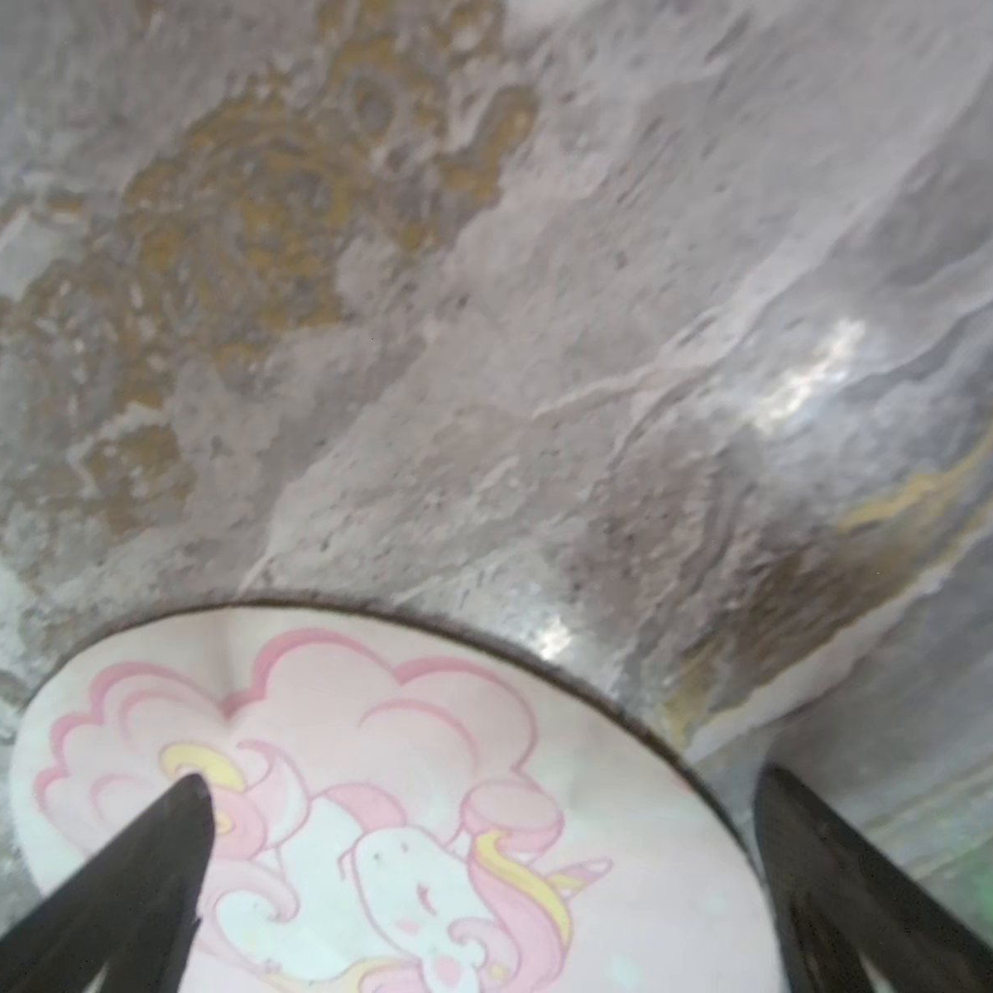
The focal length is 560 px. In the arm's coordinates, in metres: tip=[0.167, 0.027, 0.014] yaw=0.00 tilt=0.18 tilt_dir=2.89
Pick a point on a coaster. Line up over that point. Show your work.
Coaster: pixel (462, 839)
Spot straight below the gripper: (502, 774)
Offset right in the picture ≈ -0.008 m
Offset up in the picture ≈ -0.019 m
Picture right, in the arm's axes = (cos(yaw), sin(yaw)) = (cos(0.00), sin(0.00)) = (1.000, 0.000)
Picture up, in the arm's axes = (-sin(yaw), cos(yaw)) = (0.000, 1.000)
Move = offset right × picture right + offset up × picture up = -0.008 × (1.000, 0.000) + (-0.019) × (0.000, 1.000) = (-0.008, -0.019) m
Target = tip + move = (0.167, 0.027) + (-0.008, -0.019) = (0.159, 0.008) m
Length of the move = √((-0.008)² + (-0.019)²) = 0.021 m
Lined up to begin with (within 0.02 m)? 0.021 ≥ 0.02, so no
